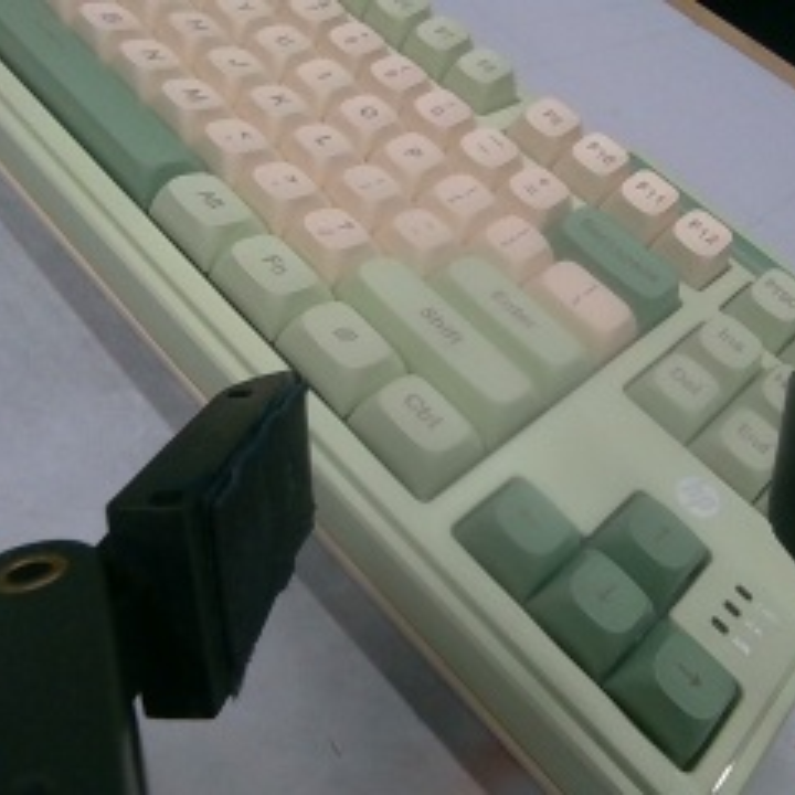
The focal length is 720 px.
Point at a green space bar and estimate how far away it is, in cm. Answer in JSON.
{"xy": [114, 124], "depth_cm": 16.7}
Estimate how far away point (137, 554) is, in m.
0.067
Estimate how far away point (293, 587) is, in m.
0.141
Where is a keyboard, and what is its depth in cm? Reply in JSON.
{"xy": [356, 216], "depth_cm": 17.4}
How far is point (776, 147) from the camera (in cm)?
34.3
